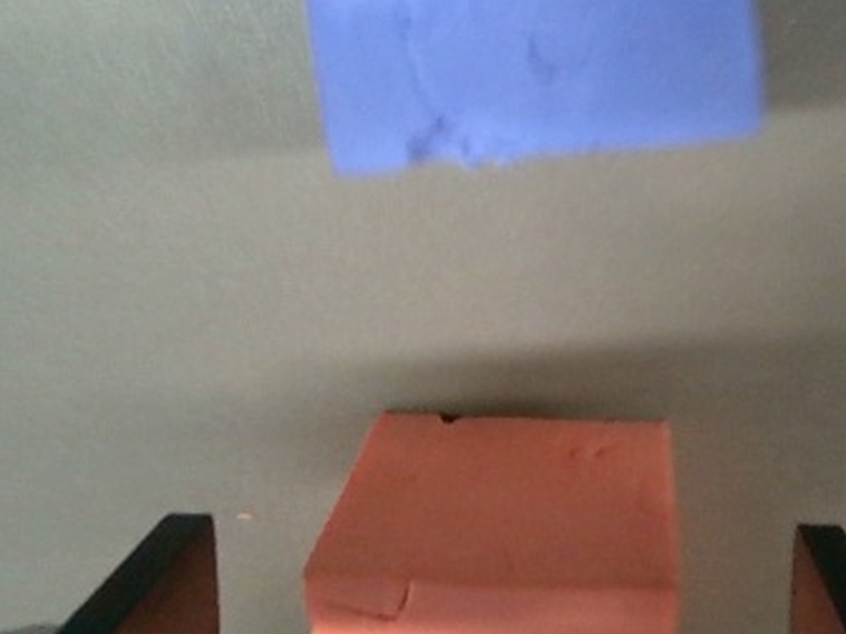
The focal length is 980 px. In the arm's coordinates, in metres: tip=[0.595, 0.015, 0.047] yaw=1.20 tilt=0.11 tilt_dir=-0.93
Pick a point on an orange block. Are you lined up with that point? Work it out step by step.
Orange block: at (489, 577)
Where the gripper would land: (505, 578)
Error right in the picture ≈ -0.001 m
Error up in the picture ≈ 0.004 m
Picture right, in the arm's axes = (cos(yaw), sin(yaw)) = (cos(1.20), sin(1.20)) = (0.362, 0.932)
Picture up, in the arm's axes = (-sin(yaw), cos(yaw)) = (-0.932, 0.362)
Move = error right · picture right + error up · picture up = -0.001 · (0.362, 0.932) + 0.004 · (-0.932, 0.362) = (-0.004, 0.001) m
New position = tip + move = (0.595, 0.015) + (-0.004, 0.001) = (0.591, 0.016) m
Length of the move = √((-0.004)² + 0.001²) = 0.004 m
Lined up (within 0.02 m)? 0.004 < 0.02, so yes
